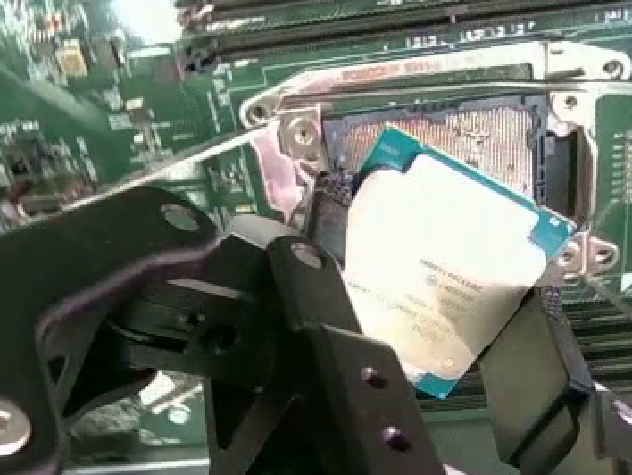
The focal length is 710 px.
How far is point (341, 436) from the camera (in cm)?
7.7
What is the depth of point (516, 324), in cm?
15.2
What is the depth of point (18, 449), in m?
0.061
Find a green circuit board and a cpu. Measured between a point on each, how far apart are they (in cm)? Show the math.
Green circuit board: at (4, 56), depth ≈ 18.2 cm
Cpu: at (452, 252), depth ≈ 14.7 cm
Offset in the image plane ≈ 12.5 cm
Depth offset = 18.2 − 14.7 = 3.5 cm
Total distance = √(offset in the image plane² + depth offset²) = √(12.5² + 3.5²) = 13.0 cm
